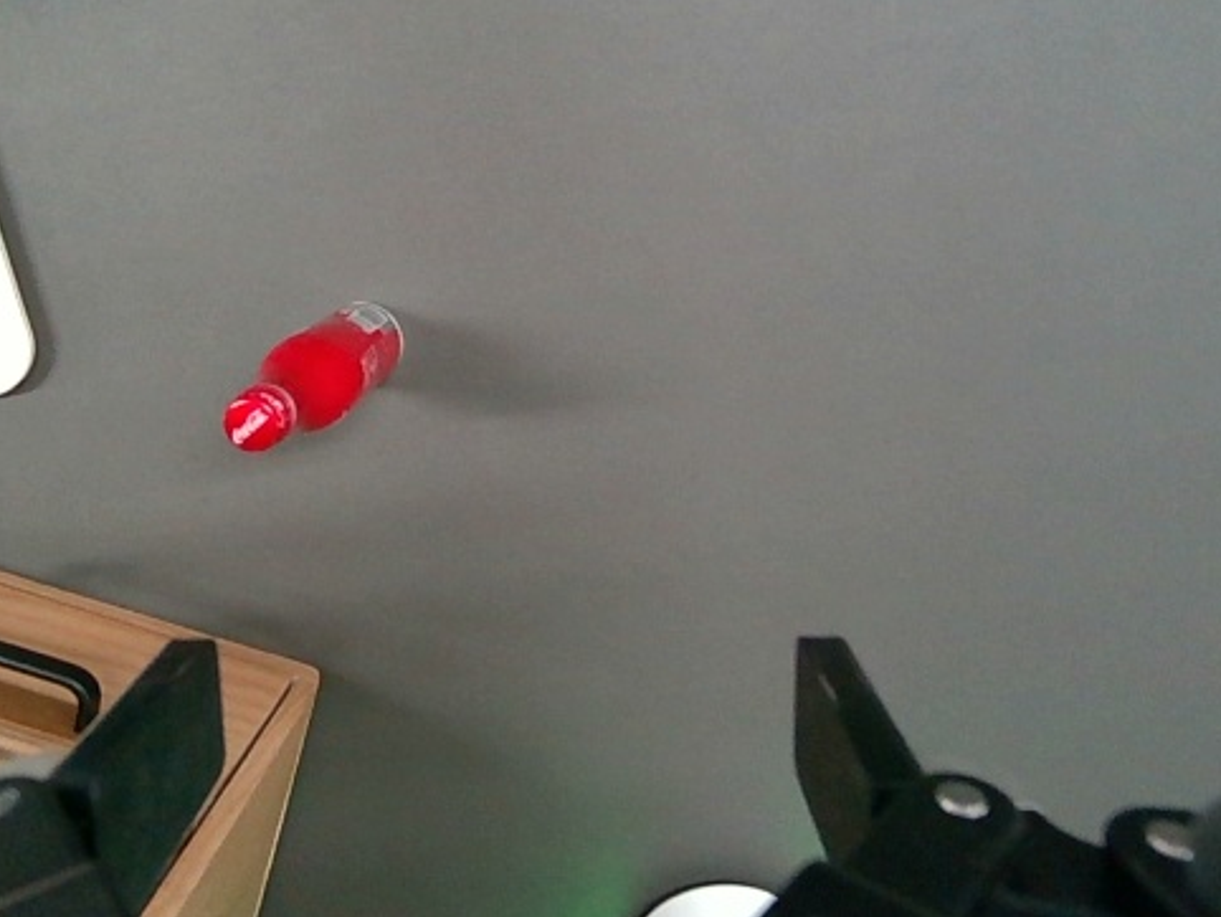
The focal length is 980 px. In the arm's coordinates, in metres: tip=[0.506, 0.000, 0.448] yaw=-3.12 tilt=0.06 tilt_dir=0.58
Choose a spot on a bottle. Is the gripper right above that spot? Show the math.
Bottle: at (330, 363)
Where the gripper would land: (585, 288)
Error right in the picture ≈ -0.124 m
Error up in the picture ≈ -0.020 m
Picture right, in the arm's axes = (cos(yaw), sin(yaw)) = (cos(-3.12), sin(-3.12)) = (-1.000, -0.022)
Picture up, in the arm's axes = (-sin(yaw), cos(yaw)) = (0.022, -1.000)
Move = error right · picture right + error up · picture up = -0.124 · (-1.000, -0.022) + (-0.020) · (0.022, -1.000) = (0.124, 0.023) m
Goal = tip + move = (0.506, 0.000) + (0.124, 0.023) = (0.630, 0.023) m
Distance to move = √(0.124² + 0.023²) = 0.126 m
Lined up (within 0.02 m)? 0.126 ≥ 0.02, so no
